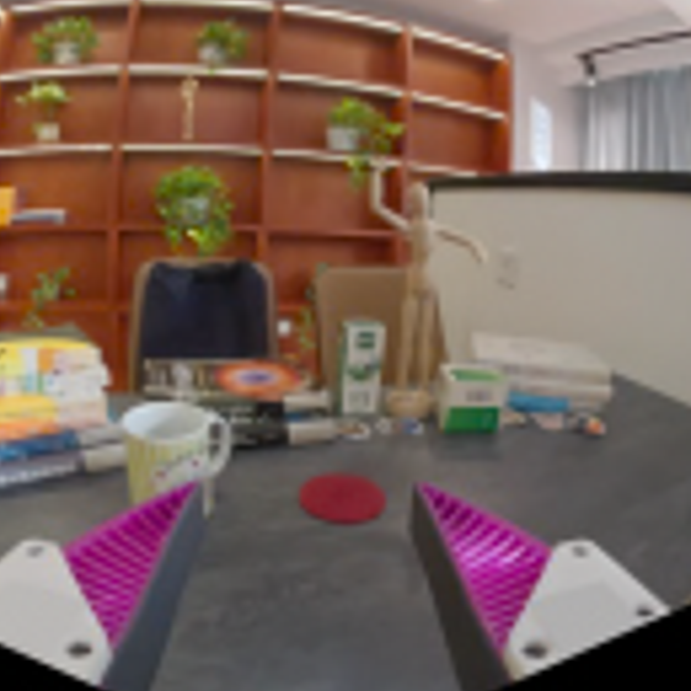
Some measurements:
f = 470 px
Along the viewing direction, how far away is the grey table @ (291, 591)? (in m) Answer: ~0.325 m
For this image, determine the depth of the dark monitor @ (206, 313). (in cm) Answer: ~114.0 cm
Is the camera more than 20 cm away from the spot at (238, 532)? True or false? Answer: true
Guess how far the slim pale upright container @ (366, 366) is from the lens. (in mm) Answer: ~647 mm
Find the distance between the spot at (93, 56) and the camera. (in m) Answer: ~1.918 m
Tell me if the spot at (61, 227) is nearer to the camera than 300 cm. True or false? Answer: true
